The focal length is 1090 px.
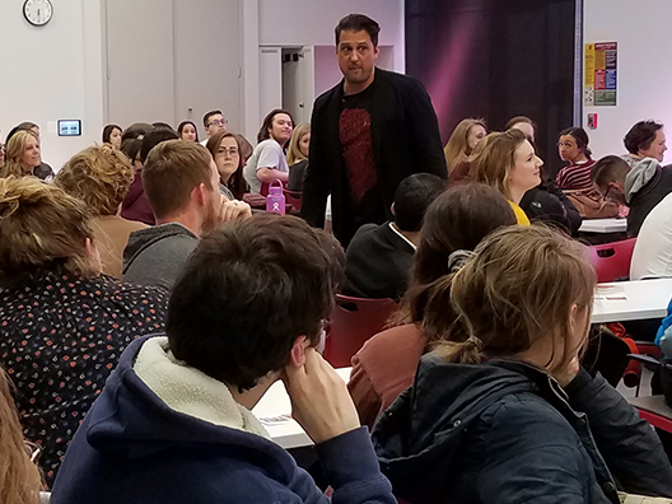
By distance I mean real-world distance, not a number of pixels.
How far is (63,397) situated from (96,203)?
2.38m

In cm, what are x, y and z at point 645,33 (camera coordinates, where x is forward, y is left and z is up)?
(1151, -316, 223)

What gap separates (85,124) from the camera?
12.8m

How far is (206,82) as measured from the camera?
1347cm

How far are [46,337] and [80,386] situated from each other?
14 centimetres

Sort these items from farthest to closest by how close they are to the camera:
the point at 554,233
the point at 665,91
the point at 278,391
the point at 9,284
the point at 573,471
the point at 665,91, the point at 278,391, the point at 9,284, the point at 554,233, the point at 573,471

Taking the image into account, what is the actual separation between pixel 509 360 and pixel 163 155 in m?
2.14

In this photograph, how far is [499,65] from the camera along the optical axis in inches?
520

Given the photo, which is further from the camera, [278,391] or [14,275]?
[278,391]

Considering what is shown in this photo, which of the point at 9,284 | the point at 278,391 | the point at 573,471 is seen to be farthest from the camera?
the point at 278,391

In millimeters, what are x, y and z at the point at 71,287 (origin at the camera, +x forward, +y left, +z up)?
(2540, 625, -83)

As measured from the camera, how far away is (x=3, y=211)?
8.70 ft

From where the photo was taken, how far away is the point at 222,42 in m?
13.5

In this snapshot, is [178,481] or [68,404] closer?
[178,481]

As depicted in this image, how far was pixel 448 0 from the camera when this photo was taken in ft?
45.9

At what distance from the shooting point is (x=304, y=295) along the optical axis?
1.62 meters

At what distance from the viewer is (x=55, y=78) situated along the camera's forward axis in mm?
12564

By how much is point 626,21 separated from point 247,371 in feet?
35.8

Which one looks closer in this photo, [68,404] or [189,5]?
[68,404]

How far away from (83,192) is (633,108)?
832 centimetres

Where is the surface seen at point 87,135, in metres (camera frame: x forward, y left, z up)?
(12.82, 2.96, 1.39)

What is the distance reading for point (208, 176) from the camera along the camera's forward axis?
385cm

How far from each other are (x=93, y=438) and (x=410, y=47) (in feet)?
44.9
